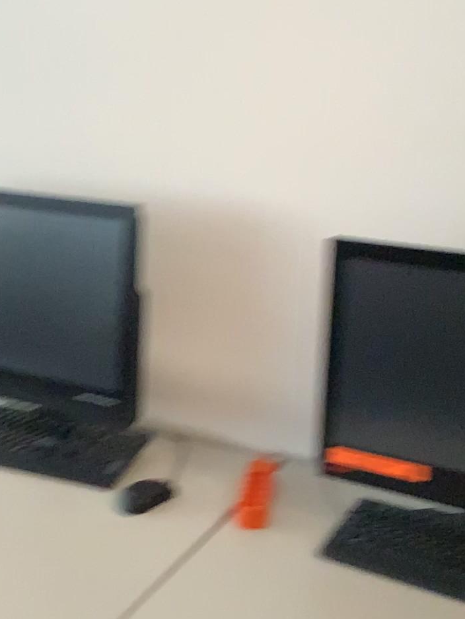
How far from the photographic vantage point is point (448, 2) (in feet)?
5.42

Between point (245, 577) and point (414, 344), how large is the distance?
425 mm

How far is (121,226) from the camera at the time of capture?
1806 mm

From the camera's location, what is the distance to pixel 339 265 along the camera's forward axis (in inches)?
71.6

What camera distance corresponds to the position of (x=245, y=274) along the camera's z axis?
1.94 metres

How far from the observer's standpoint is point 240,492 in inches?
69.8

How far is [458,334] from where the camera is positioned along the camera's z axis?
1.54 m

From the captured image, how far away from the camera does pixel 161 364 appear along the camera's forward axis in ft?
6.67

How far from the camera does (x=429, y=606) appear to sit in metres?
1.45

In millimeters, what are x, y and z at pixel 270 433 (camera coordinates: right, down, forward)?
(71, 233, 1974)

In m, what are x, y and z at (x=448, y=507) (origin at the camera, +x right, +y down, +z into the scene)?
(0.34, 0.31, 1.68)

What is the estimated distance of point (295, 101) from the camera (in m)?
1.81

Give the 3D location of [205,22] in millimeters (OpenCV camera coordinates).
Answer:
(-47, -492, 1843)
